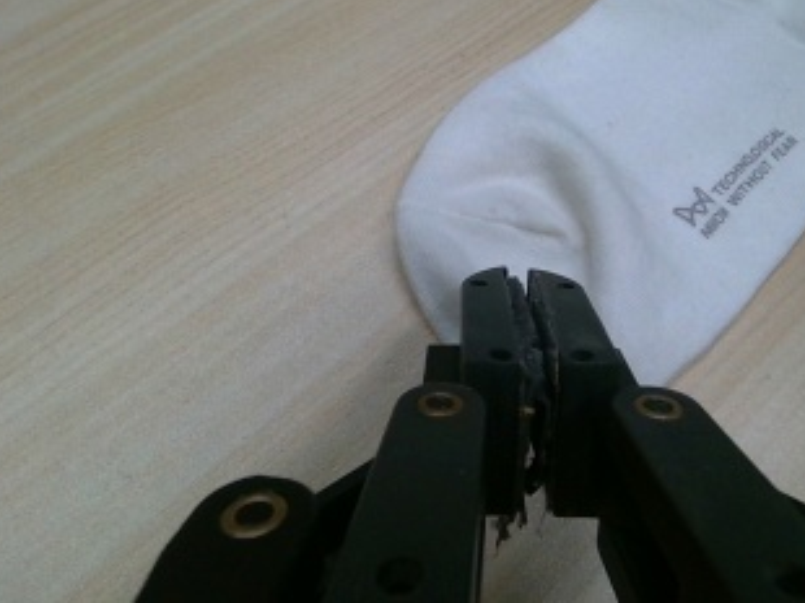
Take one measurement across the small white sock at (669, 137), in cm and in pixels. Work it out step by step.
Physical span ≈ 8.3 cm
Edges: (562, 32), (786, 252)
Span in pixels = √((786 − 562)² + (252 − 32)²) = 314 px
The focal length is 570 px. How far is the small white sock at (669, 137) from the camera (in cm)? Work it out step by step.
Distance from the camera = focal length × physical span / span in pixels = 570 × 8.3 / 314 = 15.1 cm
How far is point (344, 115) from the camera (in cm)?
13.8
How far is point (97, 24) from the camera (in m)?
0.143
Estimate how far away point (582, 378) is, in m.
0.067
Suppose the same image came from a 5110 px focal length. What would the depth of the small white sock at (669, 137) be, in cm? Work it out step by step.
Distance from the camera = focal length × physical span / span in pixels = 5110 × 8.3 / 314 = 135.1 cm
